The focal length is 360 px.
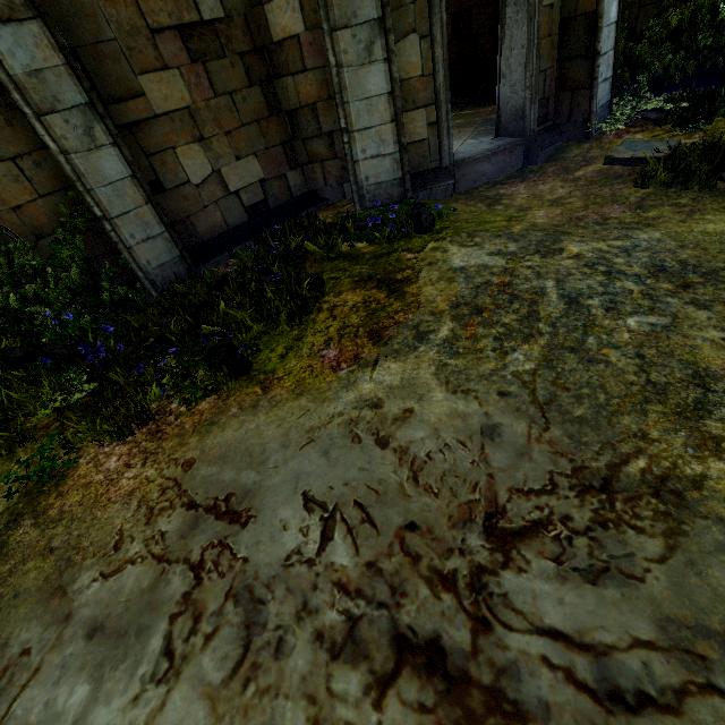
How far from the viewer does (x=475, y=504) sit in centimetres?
222

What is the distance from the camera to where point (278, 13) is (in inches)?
217

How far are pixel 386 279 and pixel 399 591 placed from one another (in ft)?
11.0

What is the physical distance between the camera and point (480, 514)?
217cm

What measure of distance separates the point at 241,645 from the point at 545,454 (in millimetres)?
2082

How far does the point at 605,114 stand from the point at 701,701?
9052 mm

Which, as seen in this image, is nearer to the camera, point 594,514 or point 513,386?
point 594,514

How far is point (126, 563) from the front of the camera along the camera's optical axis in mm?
2389

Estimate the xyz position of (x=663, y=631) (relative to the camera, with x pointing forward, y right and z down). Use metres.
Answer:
(1.60, 1.33, 1.19)

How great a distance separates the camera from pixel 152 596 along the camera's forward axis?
2.20m

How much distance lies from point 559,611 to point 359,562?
3.39ft

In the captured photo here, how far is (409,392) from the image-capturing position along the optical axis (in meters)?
3.00

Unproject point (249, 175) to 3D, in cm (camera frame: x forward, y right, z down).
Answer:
(626, -195, -324)

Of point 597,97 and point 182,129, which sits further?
point 597,97

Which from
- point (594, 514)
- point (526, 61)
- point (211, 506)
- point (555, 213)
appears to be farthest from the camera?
point (526, 61)

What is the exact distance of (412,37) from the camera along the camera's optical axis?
5590 millimetres

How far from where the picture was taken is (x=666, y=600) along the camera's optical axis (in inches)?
66.2

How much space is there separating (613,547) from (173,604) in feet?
8.13

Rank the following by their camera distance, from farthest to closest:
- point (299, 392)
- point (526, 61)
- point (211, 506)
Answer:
point (526, 61) > point (299, 392) > point (211, 506)

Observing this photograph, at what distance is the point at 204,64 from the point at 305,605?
697 centimetres

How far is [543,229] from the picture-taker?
15.9 feet

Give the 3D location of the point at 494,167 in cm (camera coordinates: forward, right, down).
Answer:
(707, 257, -381)

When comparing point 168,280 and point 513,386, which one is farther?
point 168,280
